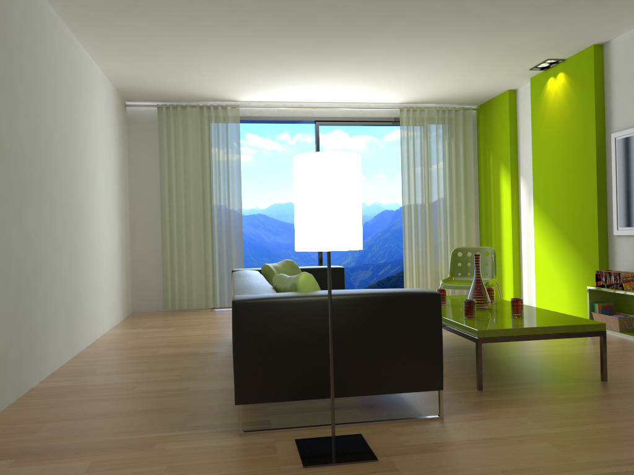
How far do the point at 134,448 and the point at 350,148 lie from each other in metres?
11.7

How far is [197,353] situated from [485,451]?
8.70 feet

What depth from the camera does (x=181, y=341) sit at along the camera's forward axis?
4.86 metres

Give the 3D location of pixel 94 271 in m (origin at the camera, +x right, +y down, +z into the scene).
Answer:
(-2.05, 0.31, 5.06)

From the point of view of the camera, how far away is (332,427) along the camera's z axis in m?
2.31

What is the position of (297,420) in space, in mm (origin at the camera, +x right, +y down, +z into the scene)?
(-96, 904, 2703)

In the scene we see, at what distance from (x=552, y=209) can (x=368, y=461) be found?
451cm

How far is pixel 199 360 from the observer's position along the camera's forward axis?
4.08 m

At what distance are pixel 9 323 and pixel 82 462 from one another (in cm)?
124

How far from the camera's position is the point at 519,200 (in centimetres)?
674

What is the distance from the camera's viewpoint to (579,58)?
5359 millimetres

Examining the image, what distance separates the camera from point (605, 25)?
466cm

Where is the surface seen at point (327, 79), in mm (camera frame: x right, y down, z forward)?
(113, -1751, 6076)

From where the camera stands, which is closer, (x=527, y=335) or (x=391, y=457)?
(x=391, y=457)

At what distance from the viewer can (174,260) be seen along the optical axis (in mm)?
6839

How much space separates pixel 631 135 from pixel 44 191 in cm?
476

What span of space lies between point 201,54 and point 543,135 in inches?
146

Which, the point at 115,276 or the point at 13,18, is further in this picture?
the point at 115,276

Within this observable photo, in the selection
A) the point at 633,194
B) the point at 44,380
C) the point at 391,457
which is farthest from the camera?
the point at 633,194

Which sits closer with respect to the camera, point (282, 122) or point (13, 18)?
point (13, 18)

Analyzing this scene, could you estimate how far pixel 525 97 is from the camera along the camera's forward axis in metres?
6.54

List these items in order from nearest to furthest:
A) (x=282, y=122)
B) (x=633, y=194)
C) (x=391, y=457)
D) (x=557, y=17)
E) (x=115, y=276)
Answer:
(x=391, y=457)
(x=557, y=17)
(x=633, y=194)
(x=115, y=276)
(x=282, y=122)

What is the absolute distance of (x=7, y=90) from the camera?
3.17 m
